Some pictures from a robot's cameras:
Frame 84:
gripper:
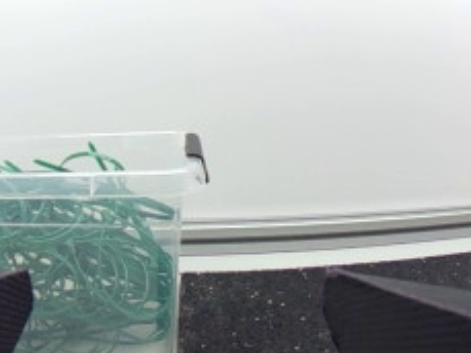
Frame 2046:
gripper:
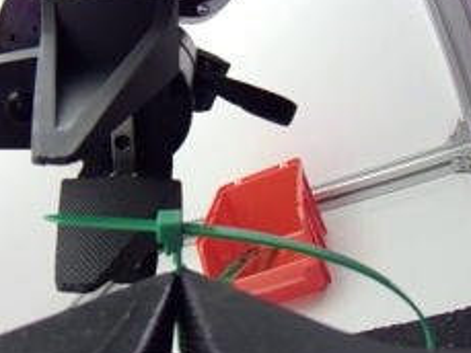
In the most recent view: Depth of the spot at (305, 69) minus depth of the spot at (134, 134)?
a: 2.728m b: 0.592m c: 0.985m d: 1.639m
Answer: b: 0.592m
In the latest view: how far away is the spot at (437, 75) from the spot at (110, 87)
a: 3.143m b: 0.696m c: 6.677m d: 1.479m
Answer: b: 0.696m
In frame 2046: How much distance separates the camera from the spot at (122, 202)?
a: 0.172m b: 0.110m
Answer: a: 0.172m
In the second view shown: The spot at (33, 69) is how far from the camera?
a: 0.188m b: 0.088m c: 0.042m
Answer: a: 0.188m
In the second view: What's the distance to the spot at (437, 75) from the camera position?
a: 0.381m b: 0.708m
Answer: b: 0.708m
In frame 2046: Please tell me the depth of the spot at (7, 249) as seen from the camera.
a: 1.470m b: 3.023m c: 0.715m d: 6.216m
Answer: c: 0.715m
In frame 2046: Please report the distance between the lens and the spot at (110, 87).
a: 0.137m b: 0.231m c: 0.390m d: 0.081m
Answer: a: 0.137m
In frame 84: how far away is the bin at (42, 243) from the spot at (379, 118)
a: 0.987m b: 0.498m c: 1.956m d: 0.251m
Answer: b: 0.498m
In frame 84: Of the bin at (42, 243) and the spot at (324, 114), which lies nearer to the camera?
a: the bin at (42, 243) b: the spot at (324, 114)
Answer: a: the bin at (42, 243)
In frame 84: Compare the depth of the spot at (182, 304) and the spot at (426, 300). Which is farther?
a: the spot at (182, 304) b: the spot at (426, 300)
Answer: a: the spot at (182, 304)
